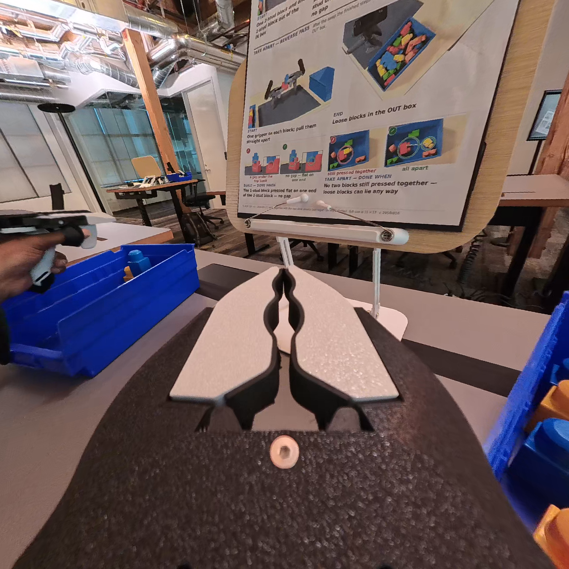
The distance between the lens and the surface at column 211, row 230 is 400.0 cm.
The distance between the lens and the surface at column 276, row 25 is 29.3 cm.
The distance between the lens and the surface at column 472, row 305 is 38.8 cm.
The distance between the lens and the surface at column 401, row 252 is 233.0 cm.
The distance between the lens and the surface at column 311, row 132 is 28.1 cm.
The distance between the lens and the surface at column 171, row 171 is 383.0 cm.
